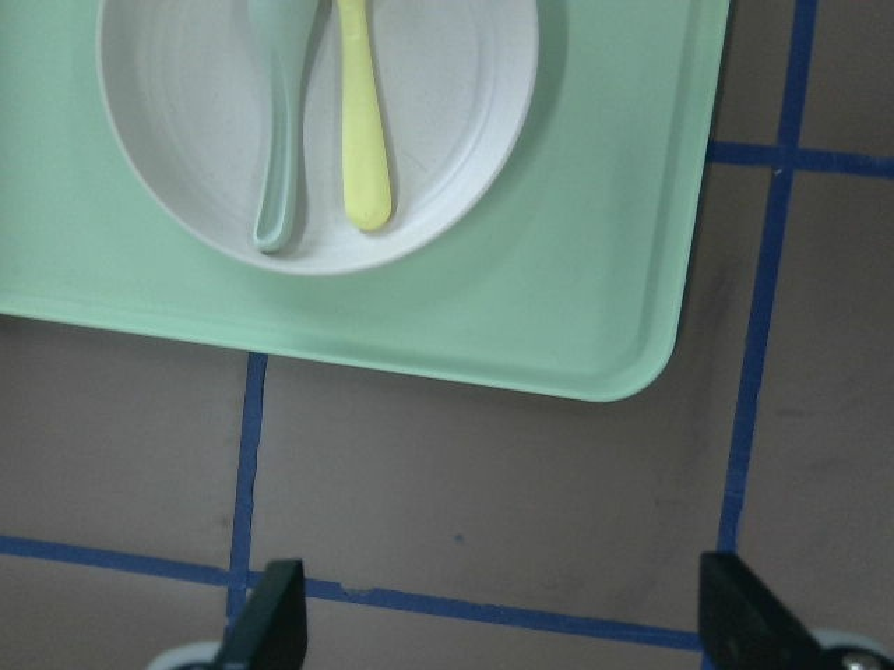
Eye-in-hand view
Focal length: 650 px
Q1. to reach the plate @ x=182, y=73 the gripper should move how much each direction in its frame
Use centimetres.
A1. Left: 14.1 centimetres; up: 16.8 centimetres; forward: 16.6 centimetres

